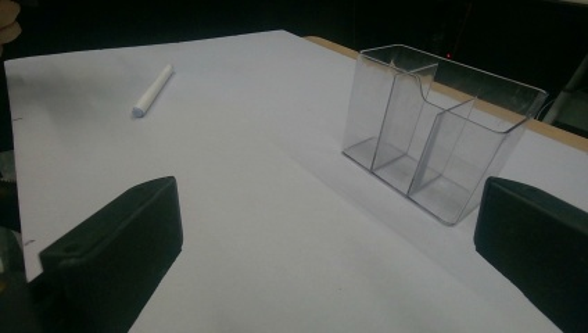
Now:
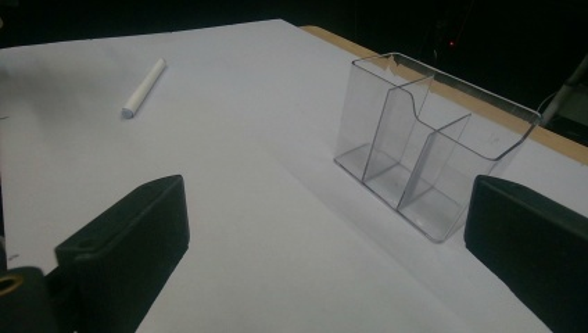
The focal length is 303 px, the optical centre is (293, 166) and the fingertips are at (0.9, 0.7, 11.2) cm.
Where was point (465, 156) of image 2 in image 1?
[474, 131]
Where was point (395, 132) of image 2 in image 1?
[401, 125]
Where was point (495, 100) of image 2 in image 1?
[499, 83]
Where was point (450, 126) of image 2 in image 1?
[458, 107]
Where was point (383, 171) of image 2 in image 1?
[391, 161]
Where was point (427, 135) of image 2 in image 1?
[436, 115]
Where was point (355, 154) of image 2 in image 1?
[363, 146]
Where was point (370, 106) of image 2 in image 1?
[377, 94]
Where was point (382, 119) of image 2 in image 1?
[388, 109]
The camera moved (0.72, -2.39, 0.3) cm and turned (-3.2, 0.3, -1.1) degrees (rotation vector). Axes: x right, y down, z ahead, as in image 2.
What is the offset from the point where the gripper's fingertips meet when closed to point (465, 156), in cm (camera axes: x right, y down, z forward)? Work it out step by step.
In image 1: (474, 131)
Lens distortion: small
Corrected for the turn = (474, 131) rotated by (3.2, -0.3, 1.1) degrees = (474, 117)
Parallax in y = 117 - 156 = -39 px
Pixels from centre = 117 - 166 = -49 px
Depth = (focal length × move down - pixels from centre × move ahead) / parallax = (303 × (-2.39) - (-49) × 0.3) / (-39) = (-724.17 - (-14.7)) / (-39) = -709.47 / (-39) = 18.2 cm
Right of the camera = (x - centre x) × depth / focal length = (465 - 293) × 18.2 / 303 = 10.3 cm
Down from the camera = (y - centre y) × depth / focal length = (156 - 166) × 18.2 / 303 = -0.6 cm
Offset = (right, down, depth) - fingertips = (10.3, -0.6, 18.2) - (0.9, 0.7, 11.2) = (9.4, -1.3, 7.0) cm
Would closing now pinch that exact spot? no
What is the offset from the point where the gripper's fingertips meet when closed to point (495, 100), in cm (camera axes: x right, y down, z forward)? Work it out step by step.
In image 1: (499, 83)
Lens distortion: small
Corrected for the turn = (499, 83) rotated by (3.2, -0.3, 1.1) degrees = (502, 69)
Parallax in y = 69 - 100 = -31 px
Pixels from centre = 69 - 166 = -97 px
Depth = (focal length × move down - pixels from centre × move ahead) / parallax = (303 × (-2.39) - (-97) × 0.3) / (-31) = (-724.17 - (-29.1)) / (-31) = -695.07 / (-31) = 22.4 cm
Right of the camera ≈ 15.1 cm
Down from the camera ≈ -4.9 cm
Offset = (right, down, depth) - fingertips = (15.1, -4.9, 22.4) - (0.9, 0.7, 11.2) = (14.2, -5.6, 11.2) cm
Would closing now pinch that exact spot? no
